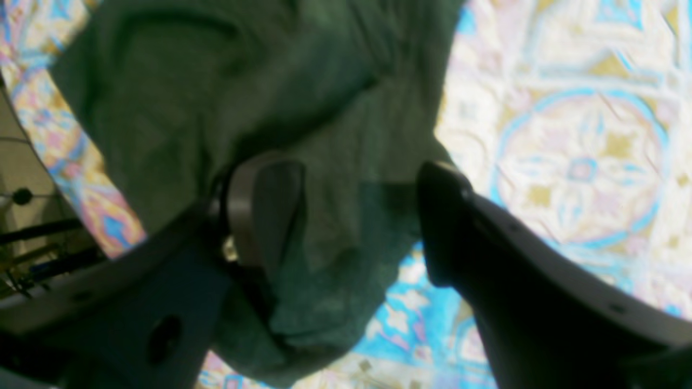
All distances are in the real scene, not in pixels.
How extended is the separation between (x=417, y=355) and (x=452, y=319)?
0.109 ft

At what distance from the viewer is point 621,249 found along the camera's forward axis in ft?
0.510

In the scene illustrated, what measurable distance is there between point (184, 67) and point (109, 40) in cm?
5.1

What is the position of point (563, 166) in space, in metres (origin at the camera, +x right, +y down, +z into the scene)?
(0.115, -0.015, 0.156)

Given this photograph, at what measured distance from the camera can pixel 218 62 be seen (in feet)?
0.591

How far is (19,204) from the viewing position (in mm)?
1080

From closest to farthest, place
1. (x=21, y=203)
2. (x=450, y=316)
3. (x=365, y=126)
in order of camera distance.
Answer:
(x=365, y=126) → (x=450, y=316) → (x=21, y=203)

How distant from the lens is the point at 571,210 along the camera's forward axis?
0.158 meters

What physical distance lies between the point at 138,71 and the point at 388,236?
18.9cm

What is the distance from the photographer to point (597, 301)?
5.1 centimetres

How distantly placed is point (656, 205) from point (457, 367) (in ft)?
0.458

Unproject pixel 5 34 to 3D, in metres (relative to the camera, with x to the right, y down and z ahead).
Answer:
(-0.253, -0.120, 0.213)

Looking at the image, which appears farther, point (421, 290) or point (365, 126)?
point (421, 290)

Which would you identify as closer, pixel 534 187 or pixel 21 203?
pixel 534 187

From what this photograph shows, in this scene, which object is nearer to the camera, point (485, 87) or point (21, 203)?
point (485, 87)

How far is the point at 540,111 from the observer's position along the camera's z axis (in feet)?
0.508

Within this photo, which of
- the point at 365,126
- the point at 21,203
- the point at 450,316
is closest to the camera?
the point at 365,126

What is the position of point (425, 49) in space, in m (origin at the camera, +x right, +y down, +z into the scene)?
(0.041, -0.075, 0.153)

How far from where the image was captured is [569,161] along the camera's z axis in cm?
15.5

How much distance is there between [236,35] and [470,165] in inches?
6.11

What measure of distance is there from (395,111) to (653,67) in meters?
0.129

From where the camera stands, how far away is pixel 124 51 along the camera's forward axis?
0.187 m

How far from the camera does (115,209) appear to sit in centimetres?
21.3
